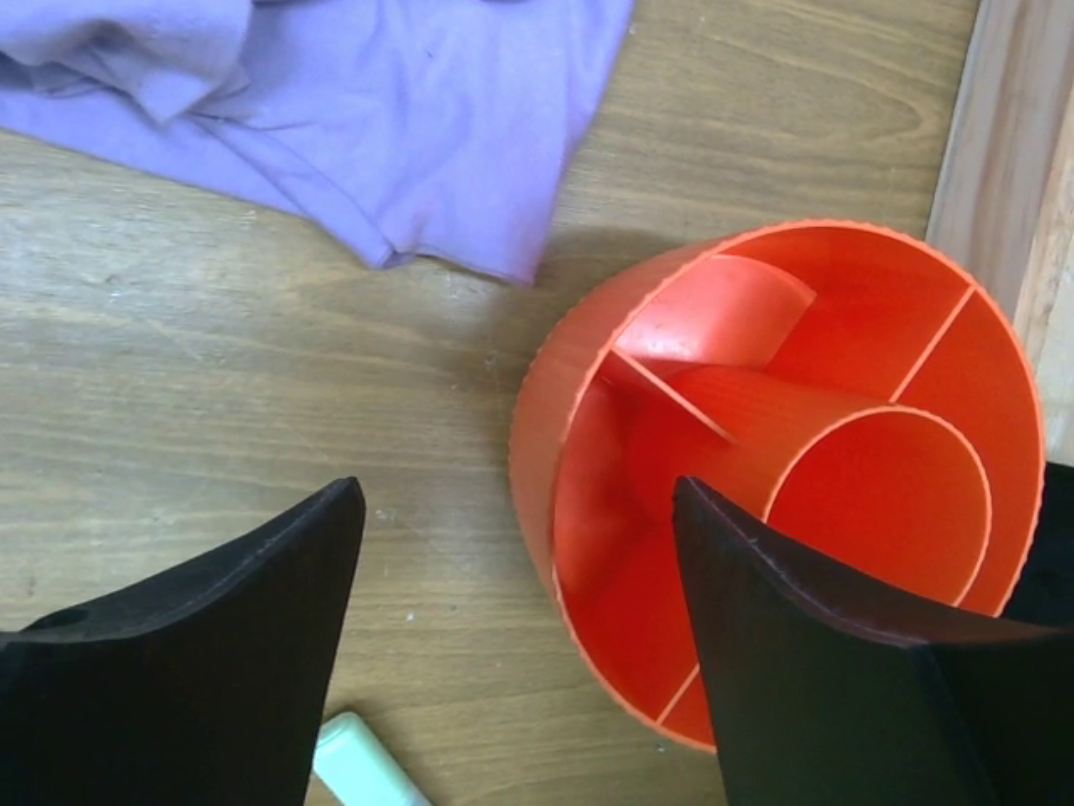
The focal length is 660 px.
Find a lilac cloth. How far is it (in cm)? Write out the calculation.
Position in the image: (338, 101)
Endpoints: (49, 141), (578, 141)
Apparent span = 578 - 49 = 529 px
Actual span ≈ 15.9 cm
Depth = focal length * actual span / apparent span = 660 * 15.9 / 529 = 19.8 cm
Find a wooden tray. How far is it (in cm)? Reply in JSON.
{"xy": [1007, 168], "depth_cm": 24.5}
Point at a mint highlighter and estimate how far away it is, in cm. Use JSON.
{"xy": [361, 764], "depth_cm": 24.1}
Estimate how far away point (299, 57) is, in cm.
19.1
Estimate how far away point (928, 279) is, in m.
0.18
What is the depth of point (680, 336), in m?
0.24
